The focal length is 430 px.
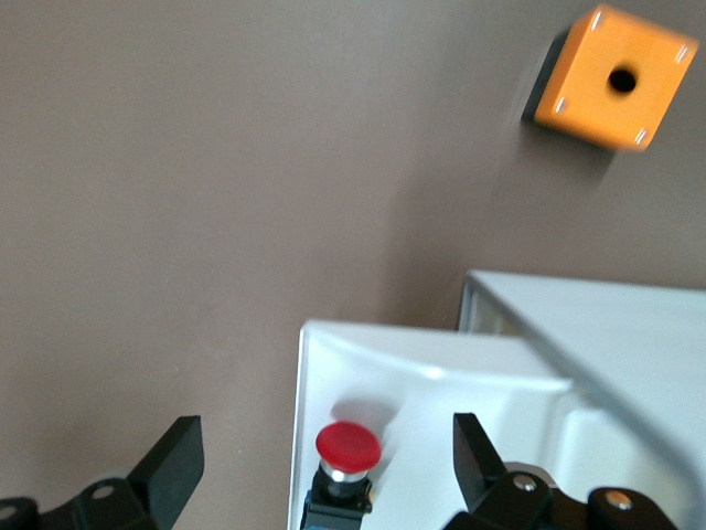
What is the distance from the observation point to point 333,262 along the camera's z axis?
1.297 ft

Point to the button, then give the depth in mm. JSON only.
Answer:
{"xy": [348, 459], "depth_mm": 249}

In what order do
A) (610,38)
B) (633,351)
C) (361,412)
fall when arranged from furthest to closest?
(610,38) → (361,412) → (633,351)

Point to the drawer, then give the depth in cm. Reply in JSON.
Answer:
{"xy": [418, 370], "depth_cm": 22.2}

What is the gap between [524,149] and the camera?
36.7 cm

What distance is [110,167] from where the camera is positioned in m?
0.376

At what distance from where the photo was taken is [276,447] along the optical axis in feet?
1.448

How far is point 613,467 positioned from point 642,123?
0.776 ft

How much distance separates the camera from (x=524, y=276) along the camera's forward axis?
1.276 ft

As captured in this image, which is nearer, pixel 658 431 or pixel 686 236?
pixel 658 431

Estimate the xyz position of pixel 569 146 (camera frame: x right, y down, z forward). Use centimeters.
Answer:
(18.5, -10.4, 36.5)

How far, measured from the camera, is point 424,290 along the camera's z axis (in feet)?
1.314

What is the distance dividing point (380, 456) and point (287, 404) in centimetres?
19.6

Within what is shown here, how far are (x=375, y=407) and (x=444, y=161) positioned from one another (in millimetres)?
220

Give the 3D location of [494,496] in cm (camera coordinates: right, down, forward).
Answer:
(3.3, 5.4, 10.0)

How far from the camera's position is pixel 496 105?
0.359 m

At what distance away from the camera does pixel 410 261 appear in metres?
0.394

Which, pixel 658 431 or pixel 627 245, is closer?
pixel 658 431

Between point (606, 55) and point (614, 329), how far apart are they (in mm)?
187
